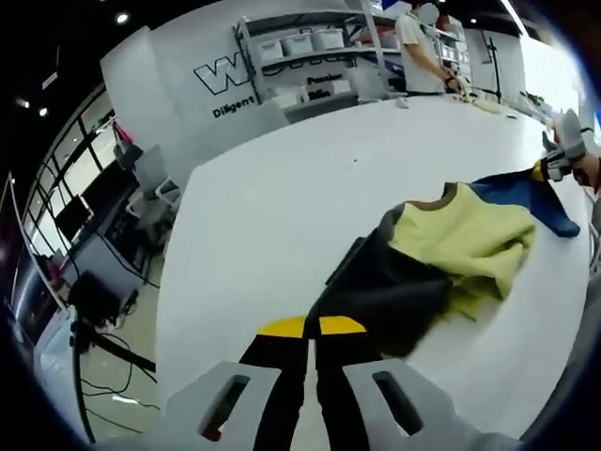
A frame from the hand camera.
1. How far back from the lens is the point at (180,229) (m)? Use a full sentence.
The point at (180,229) is at a depth of 0.425 m.
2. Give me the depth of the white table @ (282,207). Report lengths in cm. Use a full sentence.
In this image, the depth of the white table @ (282,207) is roughly 37.0 cm.
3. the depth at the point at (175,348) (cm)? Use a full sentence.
The camera is separated from the point at (175,348) by 19.6 cm.
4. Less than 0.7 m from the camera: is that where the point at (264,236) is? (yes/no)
yes
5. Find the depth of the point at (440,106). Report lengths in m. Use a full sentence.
From the viewpoint of this photo, the point at (440,106) is 0.742 m away.
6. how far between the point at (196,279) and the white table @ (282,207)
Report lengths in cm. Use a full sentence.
A string stretched from the point at (196,279) to the white table @ (282,207) would measure 20.2 cm.
